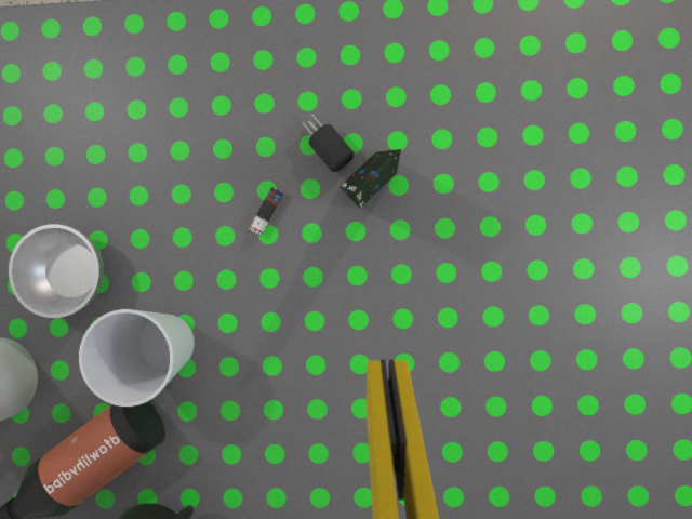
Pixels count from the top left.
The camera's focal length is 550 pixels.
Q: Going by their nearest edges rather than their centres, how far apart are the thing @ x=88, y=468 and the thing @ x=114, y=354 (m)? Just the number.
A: 0.019
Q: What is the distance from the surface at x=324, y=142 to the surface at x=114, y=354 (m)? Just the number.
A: 0.295
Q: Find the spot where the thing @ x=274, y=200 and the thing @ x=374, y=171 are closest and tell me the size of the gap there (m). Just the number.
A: 0.058
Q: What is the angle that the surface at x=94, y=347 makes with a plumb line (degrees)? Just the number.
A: 8
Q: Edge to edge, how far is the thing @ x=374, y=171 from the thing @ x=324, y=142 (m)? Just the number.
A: 0.011
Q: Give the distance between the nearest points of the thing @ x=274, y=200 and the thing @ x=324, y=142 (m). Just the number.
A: 0.053
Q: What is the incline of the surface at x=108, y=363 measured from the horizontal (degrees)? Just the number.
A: 82
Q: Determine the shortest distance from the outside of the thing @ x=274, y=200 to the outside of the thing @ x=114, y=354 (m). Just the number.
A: 0.118
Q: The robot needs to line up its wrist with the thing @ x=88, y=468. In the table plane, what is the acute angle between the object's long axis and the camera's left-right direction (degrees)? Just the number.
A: 37
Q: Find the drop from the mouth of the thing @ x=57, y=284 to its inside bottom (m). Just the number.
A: 0.032
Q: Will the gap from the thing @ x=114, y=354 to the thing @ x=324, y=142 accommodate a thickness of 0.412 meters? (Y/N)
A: N
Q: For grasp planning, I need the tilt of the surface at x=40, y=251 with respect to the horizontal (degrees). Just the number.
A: 54
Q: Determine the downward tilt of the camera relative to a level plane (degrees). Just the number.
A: 87
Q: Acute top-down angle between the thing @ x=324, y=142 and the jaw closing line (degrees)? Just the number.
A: 50
